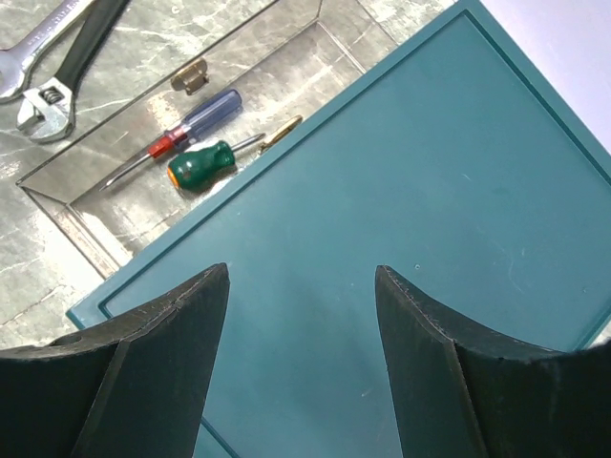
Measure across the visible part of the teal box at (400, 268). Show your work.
Physical span ≈ 31.0 cm
Endpoints: (206, 424), (581, 125)
Span in pixels = √((581 - 206)² + (424 - 125)²) = 480 px
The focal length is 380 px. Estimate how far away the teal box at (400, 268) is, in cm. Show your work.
Depth = focal length · physical span / span in pixels = 380 · 31.0 / 480 = 24.5 cm
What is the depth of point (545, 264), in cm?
24.8
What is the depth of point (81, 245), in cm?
34.8
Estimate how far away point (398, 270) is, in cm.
23.1
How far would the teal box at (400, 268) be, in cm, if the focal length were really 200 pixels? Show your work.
Depth = focal length · physical span / span in pixels = 200 · 31.0 / 480 = 12.9 cm
